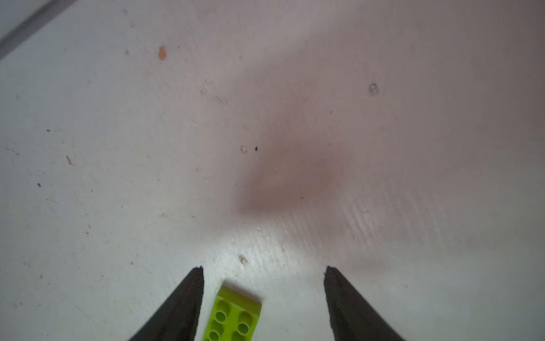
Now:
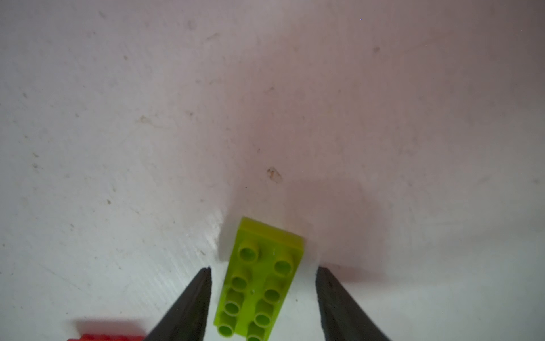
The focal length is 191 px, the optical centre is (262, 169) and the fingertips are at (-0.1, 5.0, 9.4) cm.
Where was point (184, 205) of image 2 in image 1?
[183, 272]
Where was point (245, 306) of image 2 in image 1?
out of view
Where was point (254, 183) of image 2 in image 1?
[230, 264]
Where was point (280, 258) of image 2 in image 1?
[241, 321]
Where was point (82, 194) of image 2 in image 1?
[114, 255]
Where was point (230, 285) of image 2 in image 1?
[208, 336]
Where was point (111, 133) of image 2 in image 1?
[142, 220]
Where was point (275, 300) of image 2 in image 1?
out of view
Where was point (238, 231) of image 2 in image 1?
[216, 297]
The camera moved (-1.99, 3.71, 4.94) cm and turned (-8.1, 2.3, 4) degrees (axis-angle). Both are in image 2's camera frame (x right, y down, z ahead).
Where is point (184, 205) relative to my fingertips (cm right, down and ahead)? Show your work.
Match in image 1: (183, 272)
Lens distortion: small, but non-square pixels can throw off triangulation
Depth by eye ≈ 9.8 cm
Right of the camera = (x − centre x) × depth ÷ focal length = (184 − 262) × 9.8 ÷ 191 = -4.0 cm
Down from the camera = (y − centre y) × depth ÷ focal length = (205 − 169) × 9.8 ÷ 191 = 1.8 cm
From the fingertips = (right, down, depth) − fingertips = (-4.0, 1.8, 9.8) − (-0.1, 5.0, 9.4) = (-3.9, -3.2, 0.4) cm
Would closing now pinch that exact spot? no
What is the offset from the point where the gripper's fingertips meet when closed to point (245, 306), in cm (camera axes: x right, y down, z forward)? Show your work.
Match in image 1: out of view, so can't triangulate
Depth by eye ≈ 9.8 cm
Right of the camera ≈ -0.8 cm
Down from the camera ≈ 6.6 cm
From the fingertips = (right, down, depth) − fingertips = (-0.8, 6.6, 9.8) − (-0.1, 5.0, 9.4) = (-0.7, 1.6, 0.4) cm
Would closing now pinch that exact spot? maybe
